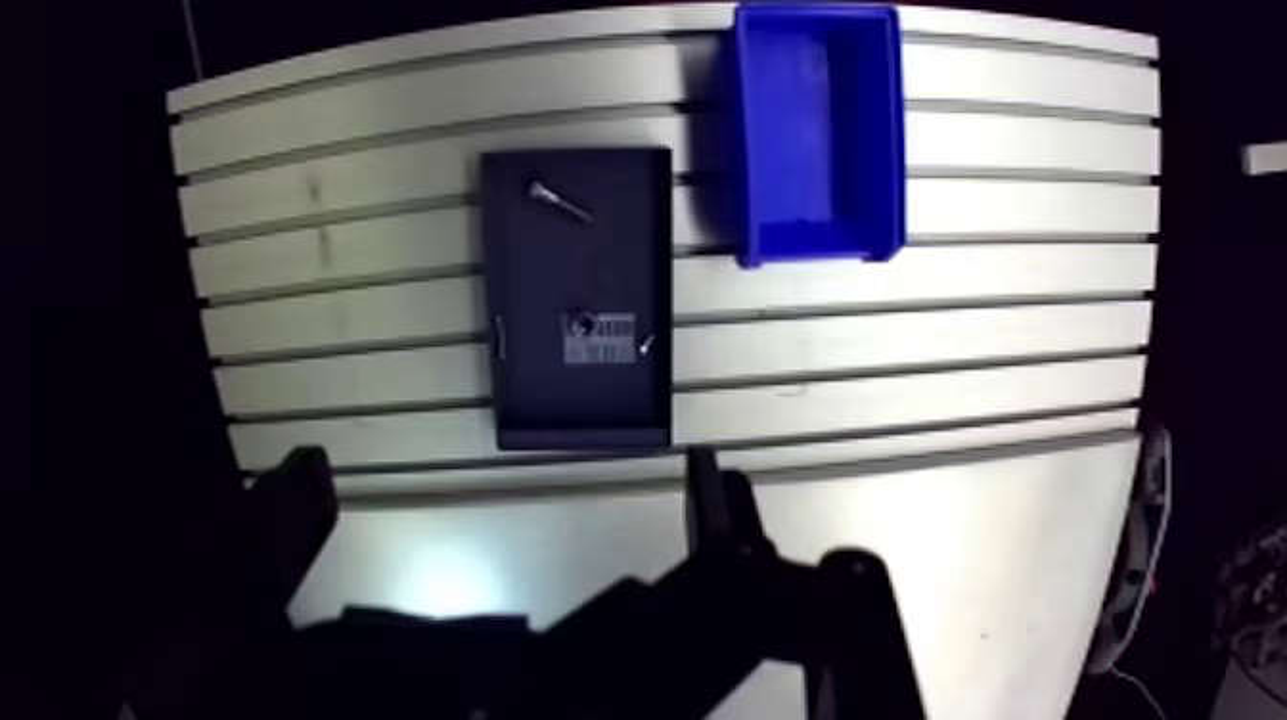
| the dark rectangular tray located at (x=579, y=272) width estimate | 126 mm |
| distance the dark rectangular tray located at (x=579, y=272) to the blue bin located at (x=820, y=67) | 223 mm |
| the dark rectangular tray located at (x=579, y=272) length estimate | 207 mm |
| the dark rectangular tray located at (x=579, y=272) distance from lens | 505 mm |
